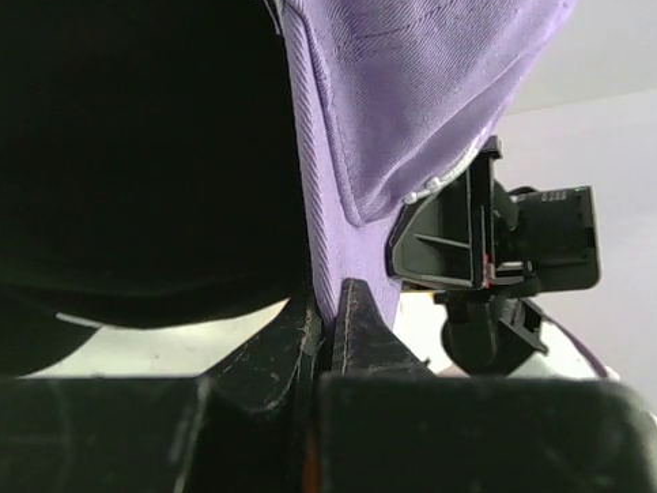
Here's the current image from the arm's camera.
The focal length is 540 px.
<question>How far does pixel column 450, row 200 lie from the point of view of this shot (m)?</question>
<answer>0.312 m</answer>
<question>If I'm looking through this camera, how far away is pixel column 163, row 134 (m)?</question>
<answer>0.178 m</answer>
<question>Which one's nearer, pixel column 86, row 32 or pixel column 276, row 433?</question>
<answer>pixel column 276, row 433</answer>
